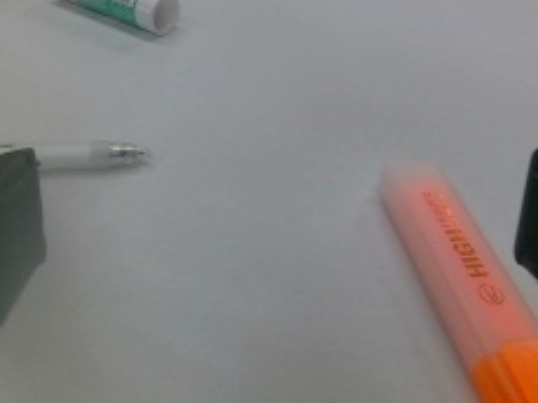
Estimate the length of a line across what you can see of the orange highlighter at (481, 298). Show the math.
Real span ≈ 2.2 cm
Opposite edges: (445, 322), (508, 281)
Span in pixels = sqrt((508 - 445)^2 + (322 - 281)^2) = 75 px
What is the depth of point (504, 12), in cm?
34.2
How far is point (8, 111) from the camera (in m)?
0.243
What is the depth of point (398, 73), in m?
0.276
